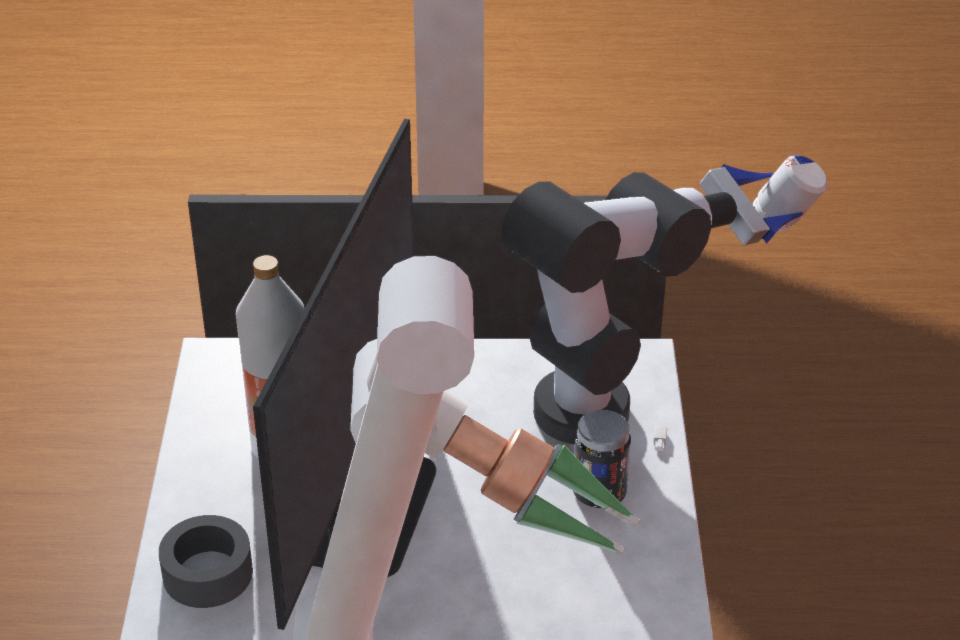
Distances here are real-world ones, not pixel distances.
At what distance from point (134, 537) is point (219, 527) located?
44.69 inches

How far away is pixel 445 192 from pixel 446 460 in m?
1.405

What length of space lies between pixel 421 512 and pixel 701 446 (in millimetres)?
1298

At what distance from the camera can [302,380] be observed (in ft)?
6.181

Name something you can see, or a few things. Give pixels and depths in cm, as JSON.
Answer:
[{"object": "monitor", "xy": [323, 386], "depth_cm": 197.1}]

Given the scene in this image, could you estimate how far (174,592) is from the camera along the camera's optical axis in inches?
82.84

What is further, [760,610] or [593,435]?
[760,610]

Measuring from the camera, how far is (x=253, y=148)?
424.4 cm

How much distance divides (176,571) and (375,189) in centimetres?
52.8

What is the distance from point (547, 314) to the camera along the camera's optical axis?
7.478 ft

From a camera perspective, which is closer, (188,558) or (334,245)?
(188,558)

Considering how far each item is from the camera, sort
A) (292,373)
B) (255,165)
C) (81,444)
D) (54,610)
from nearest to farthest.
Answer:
(292,373)
(54,610)
(81,444)
(255,165)

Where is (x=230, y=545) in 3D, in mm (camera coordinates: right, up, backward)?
(-315, -285, -2154)

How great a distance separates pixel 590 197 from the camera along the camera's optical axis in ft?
8.567

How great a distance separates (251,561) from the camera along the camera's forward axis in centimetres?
213.8

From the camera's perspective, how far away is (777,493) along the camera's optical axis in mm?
3316

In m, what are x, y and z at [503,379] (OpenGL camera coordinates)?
(0.034, -0.085, -2.436)

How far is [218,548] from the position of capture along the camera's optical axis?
217.3cm
